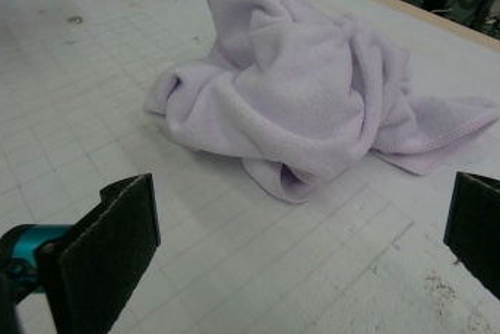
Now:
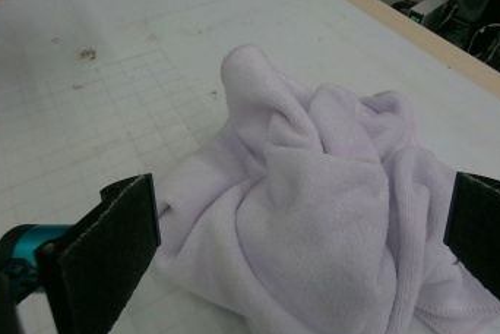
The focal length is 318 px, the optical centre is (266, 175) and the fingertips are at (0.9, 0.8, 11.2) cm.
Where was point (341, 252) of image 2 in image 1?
[319, 82]
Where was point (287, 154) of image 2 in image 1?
[268, 29]
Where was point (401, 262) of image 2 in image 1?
[365, 91]
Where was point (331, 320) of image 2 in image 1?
[317, 124]
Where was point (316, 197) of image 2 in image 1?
[295, 47]
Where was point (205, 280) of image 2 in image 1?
[212, 132]
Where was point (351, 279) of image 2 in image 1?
[330, 92]
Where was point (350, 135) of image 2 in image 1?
[315, 15]
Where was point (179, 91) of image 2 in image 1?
[164, 39]
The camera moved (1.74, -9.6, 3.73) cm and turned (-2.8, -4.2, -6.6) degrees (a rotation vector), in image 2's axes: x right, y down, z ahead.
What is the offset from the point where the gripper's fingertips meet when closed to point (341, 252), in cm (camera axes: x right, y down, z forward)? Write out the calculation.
In image 1: (319, 82)
Lens distortion: small
Corrected for the turn = (319, 82) rotated by (2.8, 4.2, 6.6) degrees = (356, 72)
Parallax in y = 72 - 252 = -180 px
Pixels from centre = 72 - 175 = -103 px
Depth = (focal length × move down - pixels from centre × move ahead) / parallax = (318 × (-9.6) - (-103) × 3.73) / (-180) = (-3052.8 - (-384.19)) / (-180) = -2668.61 / (-180) = 14.8 cm
Right of the camera = (x - centre x) × depth / focal length = (341 - 266) × 14.8 / 318 = 3.5 cm
Down from the camera = (y - centre y) × depth / focal length = (252 - 175) × 14.8 / 318 = 3.6 cm
Offset = (right, down, depth) - fingertips = (3.5, 3.6, 14.8) - (0.9, 0.8, 11.2) = (2.6, 2.8, 3.6) cm
Between the fingers? no
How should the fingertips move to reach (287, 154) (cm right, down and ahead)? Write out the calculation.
In image 1: (268, 29)
Lens distortion: small
Corrected for the turn = (268, 29) rotated by (2.8, 4.2, 6.6) degrees = (310, 12)
Parallax in y = 12 - 154 = -142 px
Pixels from centre = 12 - 175 = -163 px
Depth = (focal length × move down - pixels from centre × move ahead) / parallax = (318 × (-9.6) - (-163) × 3.73) / (-142) = (-3052.8 - (-607.99)) / (-142) = -2444.81 / (-142) = 17.2 cm
Right of the camera = (x - centre x) × depth / focal length = (287 - 266) × 17.2 / 318 = 1.1 cm
Down from the camera = (y - centre y) × depth / focal length = (154 - 175) × 17.2 / 318 = -1.1 cm
Offset = (right, down, depth) - fingertips = (1.1, -1.1, 17.2) - (0.9, 0.8, 11.2) = (0.2, -1.9, 6.0) cm
Between the fingers? no
